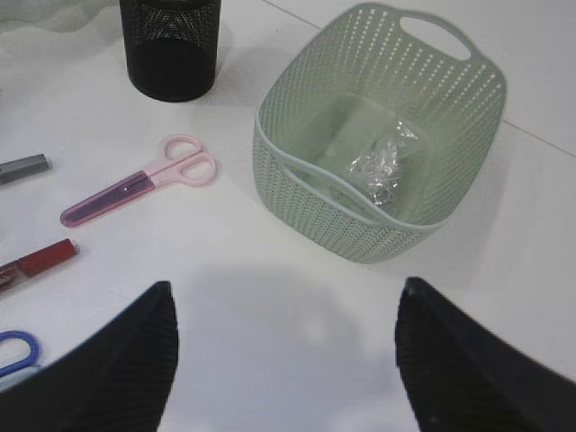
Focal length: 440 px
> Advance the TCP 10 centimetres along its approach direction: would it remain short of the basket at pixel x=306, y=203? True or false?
true
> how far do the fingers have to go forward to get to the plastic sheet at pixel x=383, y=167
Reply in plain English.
The remaining forward travel before the fingers are even with the plastic sheet at pixel x=383, y=167 is 23.1 centimetres.
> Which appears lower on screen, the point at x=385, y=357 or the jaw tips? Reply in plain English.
The point at x=385, y=357 is lower in the picture.
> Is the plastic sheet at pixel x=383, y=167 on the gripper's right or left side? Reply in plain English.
To bring the tool in line with the plastic sheet at pixel x=383, y=167, nudge it right.
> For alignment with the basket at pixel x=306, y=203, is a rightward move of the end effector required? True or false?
true
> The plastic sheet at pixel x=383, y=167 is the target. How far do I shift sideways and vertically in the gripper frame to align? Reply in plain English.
The alignment correction needed for the plastic sheet at pixel x=383, y=167 in the gripper's own frame is 8.4 centimetres to the right and 5.1 centimetres down.
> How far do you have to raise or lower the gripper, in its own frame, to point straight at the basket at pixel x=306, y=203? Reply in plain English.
The up/down move of the end effector in its own frame that lines it up with the basket at pixel x=306, y=203 is 5.4 centimetres down.
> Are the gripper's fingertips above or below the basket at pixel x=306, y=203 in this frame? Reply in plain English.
In the frame, the gripper's fingertips are below the basket at pixel x=306, y=203.
